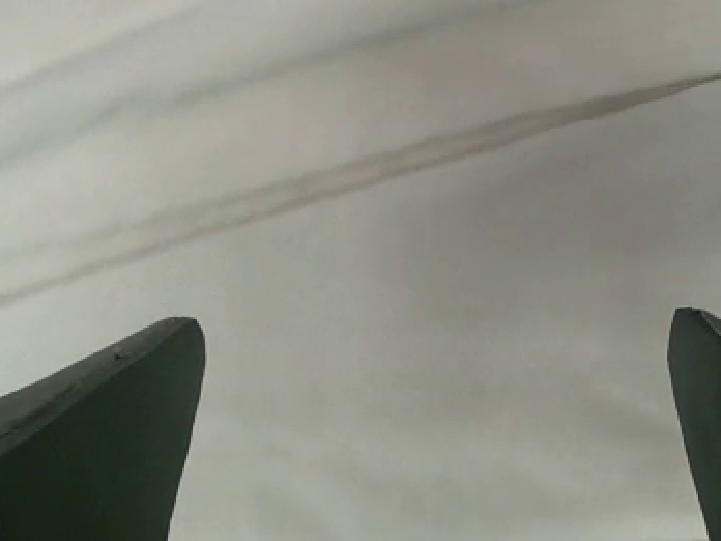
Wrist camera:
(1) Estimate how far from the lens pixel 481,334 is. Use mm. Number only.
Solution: 211
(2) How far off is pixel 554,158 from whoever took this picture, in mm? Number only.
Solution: 191
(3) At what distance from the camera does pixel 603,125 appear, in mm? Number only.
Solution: 185
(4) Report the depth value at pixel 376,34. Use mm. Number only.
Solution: 195
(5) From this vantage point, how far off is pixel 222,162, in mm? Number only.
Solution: 217
